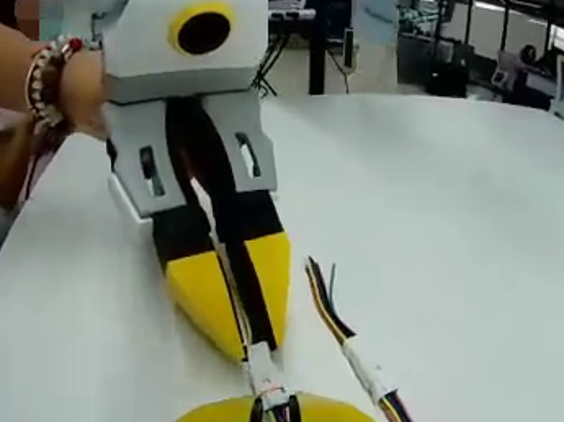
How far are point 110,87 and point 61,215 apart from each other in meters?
0.191

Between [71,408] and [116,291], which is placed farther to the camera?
[116,291]

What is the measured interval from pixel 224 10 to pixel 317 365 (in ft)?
0.545

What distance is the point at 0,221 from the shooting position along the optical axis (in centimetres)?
25.4

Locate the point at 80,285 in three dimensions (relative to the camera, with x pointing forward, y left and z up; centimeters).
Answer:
(19.7, 13.3, -4.7)

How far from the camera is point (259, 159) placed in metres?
0.170

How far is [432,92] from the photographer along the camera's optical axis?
14.159 feet

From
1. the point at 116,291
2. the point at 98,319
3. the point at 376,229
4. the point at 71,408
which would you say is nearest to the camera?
the point at 71,408

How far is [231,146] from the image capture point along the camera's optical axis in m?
0.166

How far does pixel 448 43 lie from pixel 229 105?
18.107 feet

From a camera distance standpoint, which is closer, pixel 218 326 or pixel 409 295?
pixel 218 326

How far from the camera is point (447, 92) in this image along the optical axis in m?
4.237

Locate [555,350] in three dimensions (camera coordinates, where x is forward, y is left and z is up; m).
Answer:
(0.151, -0.171, -0.080)

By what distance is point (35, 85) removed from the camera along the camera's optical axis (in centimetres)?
17.6

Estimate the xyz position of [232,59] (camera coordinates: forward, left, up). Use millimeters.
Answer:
(149, 22, 71)

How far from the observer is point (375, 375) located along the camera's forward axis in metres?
0.140

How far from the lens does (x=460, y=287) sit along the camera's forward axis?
7.94 inches

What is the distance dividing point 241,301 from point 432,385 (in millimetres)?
104

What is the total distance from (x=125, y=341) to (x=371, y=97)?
599mm

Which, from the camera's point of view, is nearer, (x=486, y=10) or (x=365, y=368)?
(x=365, y=368)

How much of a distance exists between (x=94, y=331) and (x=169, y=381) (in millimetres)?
59

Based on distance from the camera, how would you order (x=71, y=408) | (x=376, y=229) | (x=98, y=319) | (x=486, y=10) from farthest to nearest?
(x=486, y=10)
(x=376, y=229)
(x=98, y=319)
(x=71, y=408)

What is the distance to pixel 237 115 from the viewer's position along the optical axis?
0.174 m
